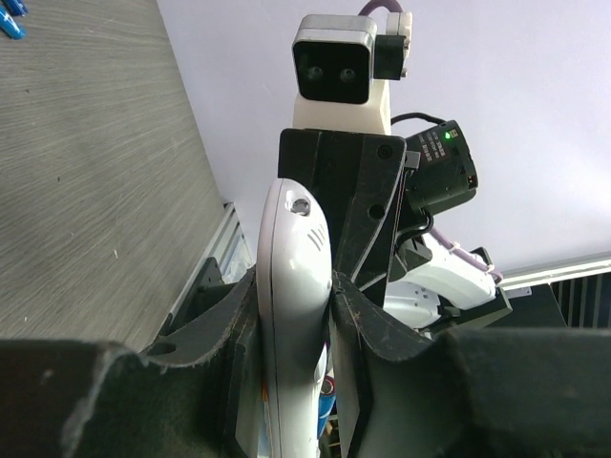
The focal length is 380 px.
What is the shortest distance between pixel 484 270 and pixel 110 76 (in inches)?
19.01

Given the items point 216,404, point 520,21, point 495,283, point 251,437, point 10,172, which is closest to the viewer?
point 216,404

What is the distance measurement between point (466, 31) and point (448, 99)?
0.110m

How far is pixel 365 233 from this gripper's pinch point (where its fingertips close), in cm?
5.1

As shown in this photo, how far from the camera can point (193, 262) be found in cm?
50.5

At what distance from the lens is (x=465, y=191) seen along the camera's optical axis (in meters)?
0.278

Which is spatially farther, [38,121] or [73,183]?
[73,183]

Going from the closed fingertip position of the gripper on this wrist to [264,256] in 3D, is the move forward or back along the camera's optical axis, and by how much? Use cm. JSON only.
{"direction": "back", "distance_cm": 4.9}

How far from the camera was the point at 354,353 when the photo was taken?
7.5cm

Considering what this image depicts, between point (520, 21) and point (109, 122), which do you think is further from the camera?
point (520, 21)

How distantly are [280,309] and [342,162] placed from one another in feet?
0.378

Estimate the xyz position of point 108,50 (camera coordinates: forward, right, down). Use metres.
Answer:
(0.393, -0.210, -0.192)

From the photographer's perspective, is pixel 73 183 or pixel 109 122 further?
pixel 109 122

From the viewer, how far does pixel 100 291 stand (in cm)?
30.5

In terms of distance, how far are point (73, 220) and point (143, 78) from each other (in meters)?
0.254

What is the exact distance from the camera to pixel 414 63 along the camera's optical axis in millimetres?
638

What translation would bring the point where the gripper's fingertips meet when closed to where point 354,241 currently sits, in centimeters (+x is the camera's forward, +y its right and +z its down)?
(3.4, 2.7, -1.3)

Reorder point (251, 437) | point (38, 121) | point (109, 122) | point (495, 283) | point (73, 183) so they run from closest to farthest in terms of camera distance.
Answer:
point (251, 437)
point (38, 121)
point (73, 183)
point (109, 122)
point (495, 283)

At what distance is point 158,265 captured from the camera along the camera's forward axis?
0.411 m

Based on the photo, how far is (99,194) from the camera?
330mm

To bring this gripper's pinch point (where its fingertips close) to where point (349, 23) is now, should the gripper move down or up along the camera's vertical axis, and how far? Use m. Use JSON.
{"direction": "up", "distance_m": 0.124}

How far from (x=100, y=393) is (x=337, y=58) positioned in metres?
0.189

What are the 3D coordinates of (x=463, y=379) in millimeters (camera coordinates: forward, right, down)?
(33, 14, 13)

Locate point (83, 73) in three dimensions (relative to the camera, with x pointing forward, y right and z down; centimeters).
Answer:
(34.2, -20.6, -14.5)

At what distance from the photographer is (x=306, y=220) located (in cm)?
10.7

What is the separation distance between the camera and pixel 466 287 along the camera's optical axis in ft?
1.420

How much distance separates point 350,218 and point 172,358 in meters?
0.132
